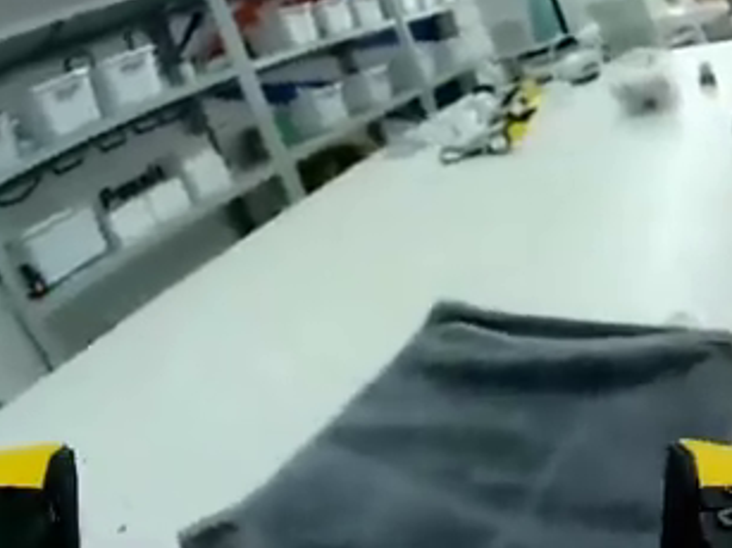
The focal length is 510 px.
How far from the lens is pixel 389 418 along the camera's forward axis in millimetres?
423

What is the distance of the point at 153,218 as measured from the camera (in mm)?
2353

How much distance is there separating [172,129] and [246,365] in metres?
2.56

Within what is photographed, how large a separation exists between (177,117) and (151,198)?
71.6 centimetres

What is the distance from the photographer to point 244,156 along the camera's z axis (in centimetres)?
310.8

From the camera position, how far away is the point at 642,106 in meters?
0.92

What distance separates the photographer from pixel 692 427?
27.4 centimetres

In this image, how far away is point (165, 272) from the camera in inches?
105.29

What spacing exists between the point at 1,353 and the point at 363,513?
2.50 m

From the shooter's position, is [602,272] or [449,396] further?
[602,272]

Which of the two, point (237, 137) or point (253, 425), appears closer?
point (253, 425)

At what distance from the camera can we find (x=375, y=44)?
391.5 centimetres

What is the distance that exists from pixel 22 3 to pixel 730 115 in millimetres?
3096

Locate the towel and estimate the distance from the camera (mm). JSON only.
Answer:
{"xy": [475, 542], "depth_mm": 284}

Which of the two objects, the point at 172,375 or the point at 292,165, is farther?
the point at 292,165

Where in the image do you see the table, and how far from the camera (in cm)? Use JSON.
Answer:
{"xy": [308, 303], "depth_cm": 72.6}

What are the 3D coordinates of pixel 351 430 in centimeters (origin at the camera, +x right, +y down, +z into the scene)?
(-1.2, 13.6, 42.5)

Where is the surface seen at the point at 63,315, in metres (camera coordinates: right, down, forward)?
(-1.528, 0.243, 2.229)

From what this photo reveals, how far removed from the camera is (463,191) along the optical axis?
906 millimetres
